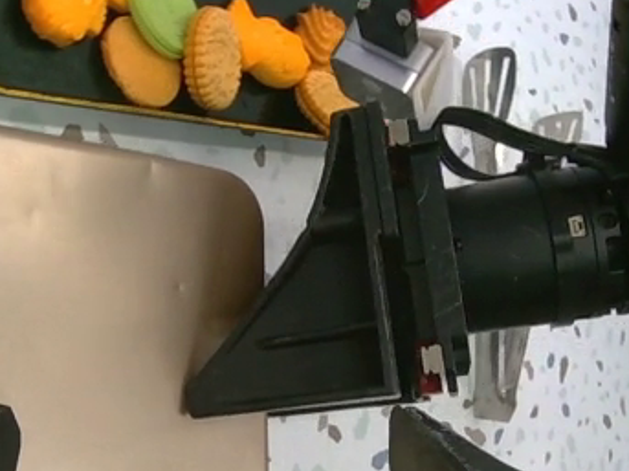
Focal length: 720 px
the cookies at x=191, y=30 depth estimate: 0.336m
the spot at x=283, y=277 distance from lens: 0.253m
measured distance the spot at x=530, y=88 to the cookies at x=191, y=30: 0.400m
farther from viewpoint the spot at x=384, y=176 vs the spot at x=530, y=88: the spot at x=530, y=88
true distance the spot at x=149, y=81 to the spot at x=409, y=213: 0.146m
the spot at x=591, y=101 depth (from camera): 0.753m
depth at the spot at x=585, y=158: 0.263m
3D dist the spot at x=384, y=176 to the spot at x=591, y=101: 0.579m
